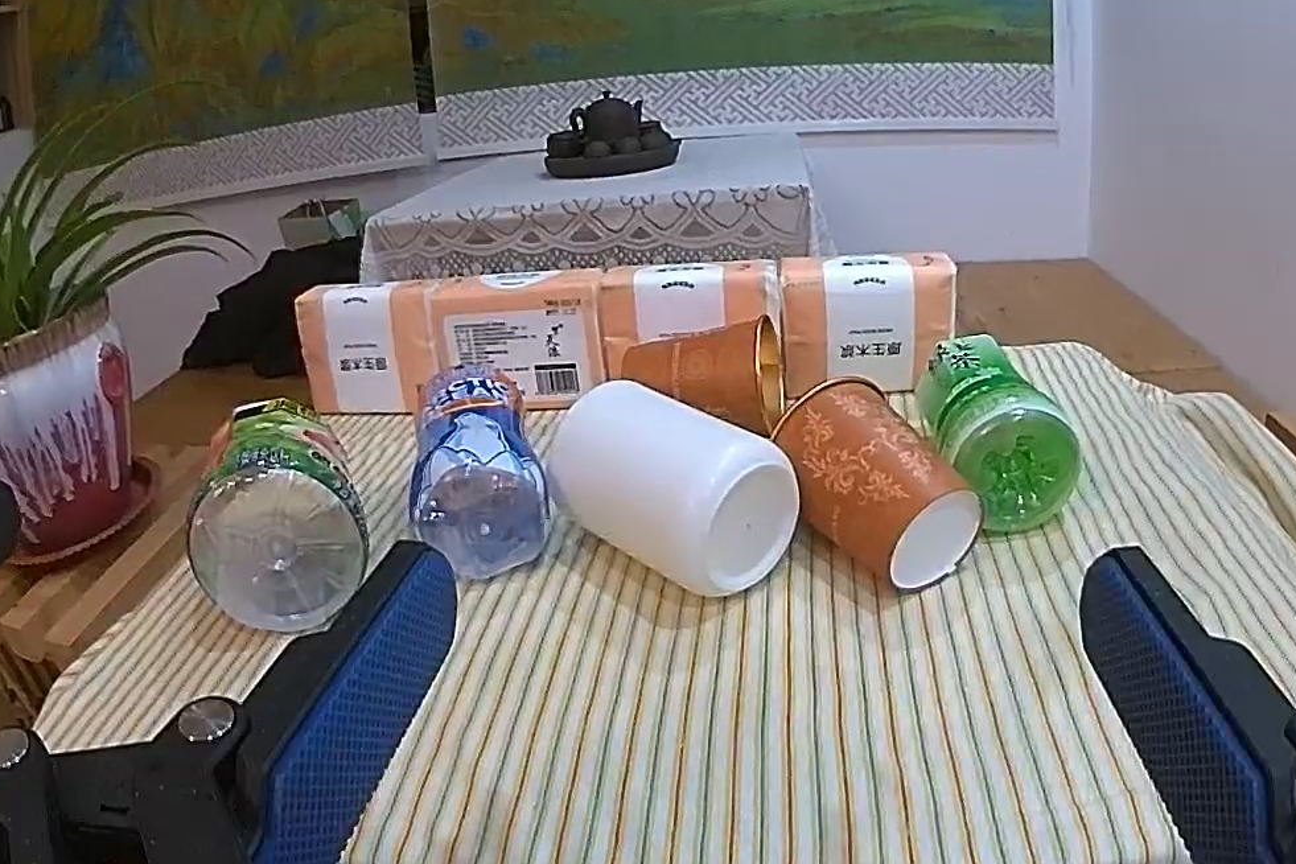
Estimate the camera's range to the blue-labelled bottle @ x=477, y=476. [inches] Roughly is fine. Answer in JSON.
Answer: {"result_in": 13}
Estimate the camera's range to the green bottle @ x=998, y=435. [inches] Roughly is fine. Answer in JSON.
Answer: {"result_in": 14}
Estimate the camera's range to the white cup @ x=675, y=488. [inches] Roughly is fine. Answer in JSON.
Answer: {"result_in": 12}
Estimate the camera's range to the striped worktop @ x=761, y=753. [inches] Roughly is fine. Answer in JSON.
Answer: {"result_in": 10}
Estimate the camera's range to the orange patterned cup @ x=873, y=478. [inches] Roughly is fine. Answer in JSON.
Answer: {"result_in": 13}
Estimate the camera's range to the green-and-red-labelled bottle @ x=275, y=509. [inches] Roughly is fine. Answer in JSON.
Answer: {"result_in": 11}
